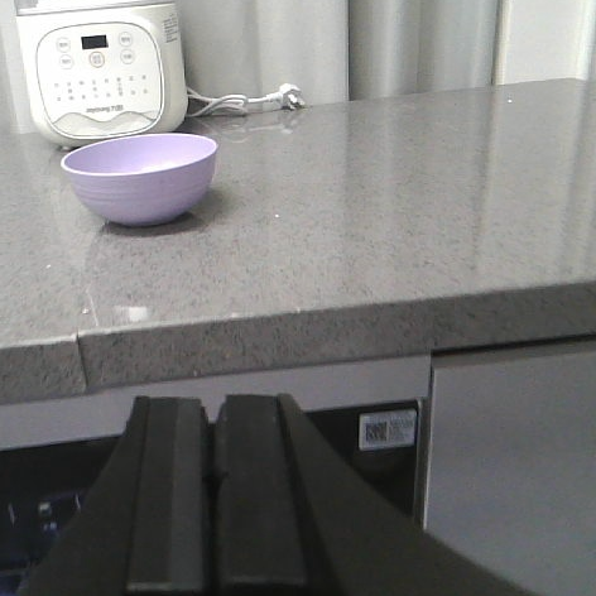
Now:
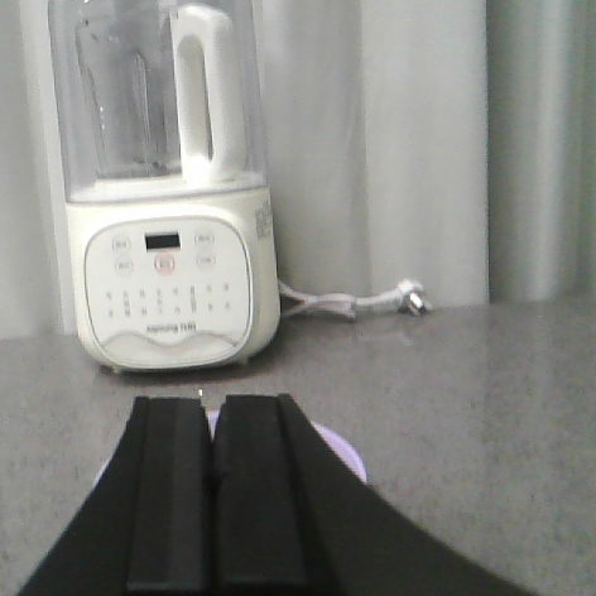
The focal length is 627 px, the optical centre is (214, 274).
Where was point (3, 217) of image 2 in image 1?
out of view
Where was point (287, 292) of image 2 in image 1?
[195, 96]
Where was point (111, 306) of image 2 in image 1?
[59, 93]
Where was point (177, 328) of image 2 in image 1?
[109, 109]
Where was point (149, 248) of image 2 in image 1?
[85, 47]
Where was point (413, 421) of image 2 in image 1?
[269, 159]
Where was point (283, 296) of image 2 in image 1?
[192, 97]
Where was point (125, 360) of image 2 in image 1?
[72, 133]
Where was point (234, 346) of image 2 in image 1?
[152, 122]
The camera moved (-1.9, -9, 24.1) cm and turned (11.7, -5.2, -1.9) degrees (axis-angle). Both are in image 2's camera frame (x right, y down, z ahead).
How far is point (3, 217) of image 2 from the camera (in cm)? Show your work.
In image 1: out of view, so can't triangulate
Depth by eye ≈ 74.0 cm
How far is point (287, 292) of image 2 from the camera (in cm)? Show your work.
In image 1: (195, 96)
Lens distortion: small
Corrected for the turn = (195, 96) rotated by (-11.7, 5.2, 1.9) degrees = (255, 229)
Disparity in y = 229 - 292 = -63 px
Pixels from centre = 229 - 274 = -45 px
Depth = (focal length · move down - pixels from centre · move ahead) / disparity = (627 · (-9) - (-45) · 24.1) / (-63) = (-5643 - (-1084.5)) / (-63) = -4558.5 / (-63) = 72.4 cm
